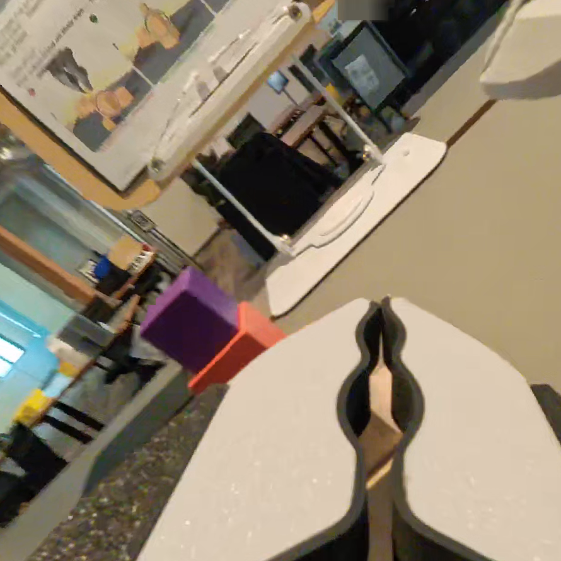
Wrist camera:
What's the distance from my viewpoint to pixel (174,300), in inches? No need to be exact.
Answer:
Around 6 inches.
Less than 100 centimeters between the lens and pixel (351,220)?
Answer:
yes
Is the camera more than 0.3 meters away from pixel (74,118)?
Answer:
yes
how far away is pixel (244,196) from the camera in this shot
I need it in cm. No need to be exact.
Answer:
295 centimeters, roughly.
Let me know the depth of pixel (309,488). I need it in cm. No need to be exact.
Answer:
I'd say 7 centimeters.
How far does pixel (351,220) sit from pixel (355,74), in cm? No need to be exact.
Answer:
Roughly 206 centimeters.
